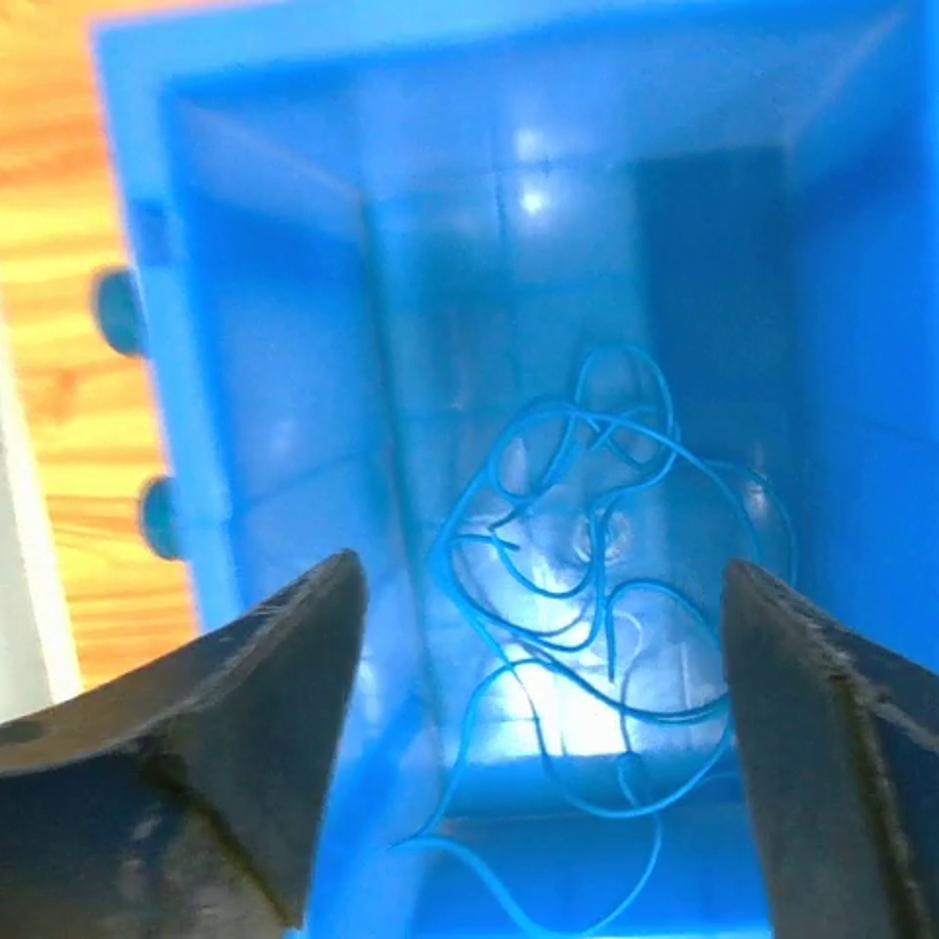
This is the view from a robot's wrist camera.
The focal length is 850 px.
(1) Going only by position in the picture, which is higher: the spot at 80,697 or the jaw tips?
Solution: the jaw tips
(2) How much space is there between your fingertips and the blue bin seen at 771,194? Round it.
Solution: 6in
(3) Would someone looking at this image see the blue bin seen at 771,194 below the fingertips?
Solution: no
